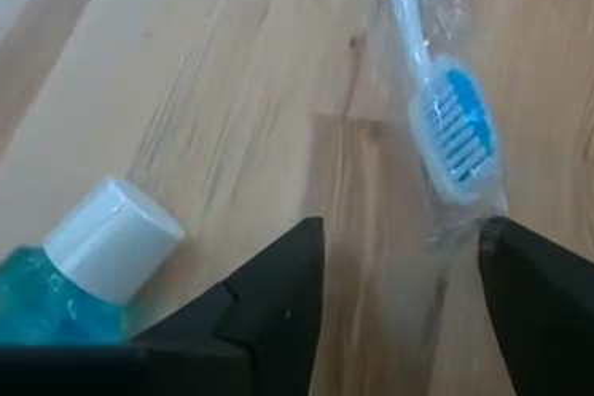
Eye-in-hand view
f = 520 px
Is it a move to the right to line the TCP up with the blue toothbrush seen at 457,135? Yep
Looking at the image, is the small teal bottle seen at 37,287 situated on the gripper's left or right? Left
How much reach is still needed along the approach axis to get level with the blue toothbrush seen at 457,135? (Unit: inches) 0.3in
